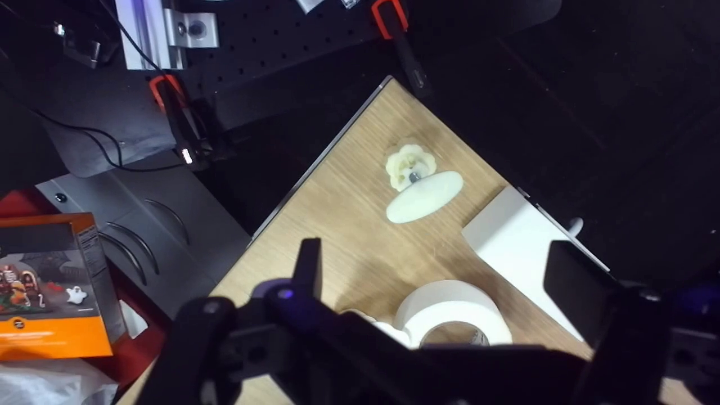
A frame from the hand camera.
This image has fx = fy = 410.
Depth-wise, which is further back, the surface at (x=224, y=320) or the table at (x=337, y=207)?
The table at (x=337, y=207)
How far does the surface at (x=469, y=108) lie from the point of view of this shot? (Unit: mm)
About 1299mm
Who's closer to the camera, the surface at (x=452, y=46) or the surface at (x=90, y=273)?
The surface at (x=452, y=46)
